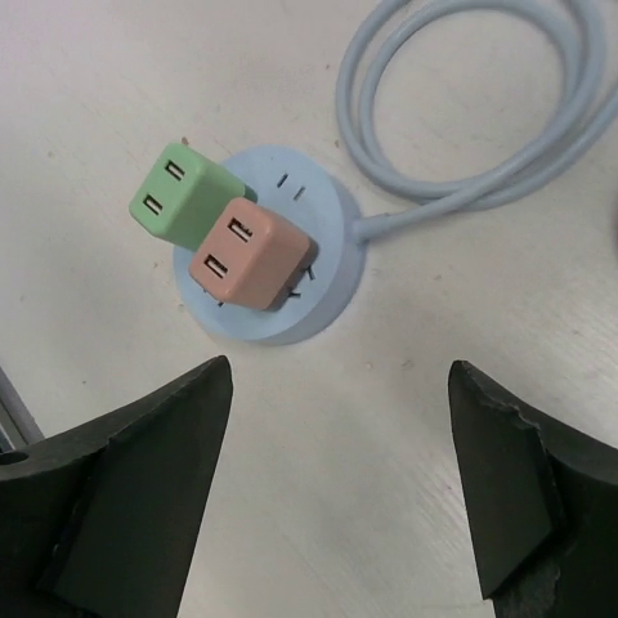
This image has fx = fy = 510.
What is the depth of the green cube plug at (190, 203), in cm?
22.7
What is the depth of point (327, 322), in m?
0.262
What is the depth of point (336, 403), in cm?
25.8
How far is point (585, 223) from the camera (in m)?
0.225
